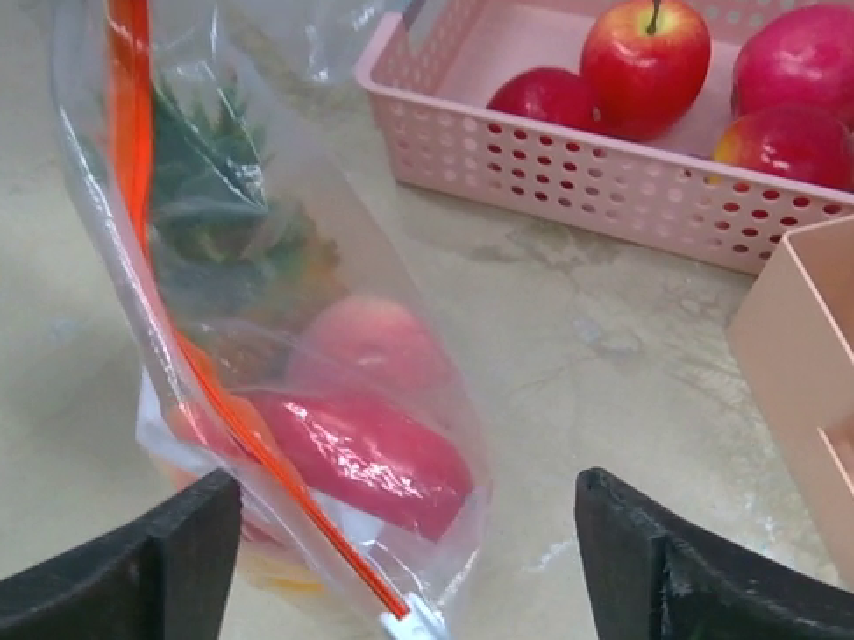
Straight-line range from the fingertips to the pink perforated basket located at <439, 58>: 16.3 in.
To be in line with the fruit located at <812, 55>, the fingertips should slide 8.9 in to the right.
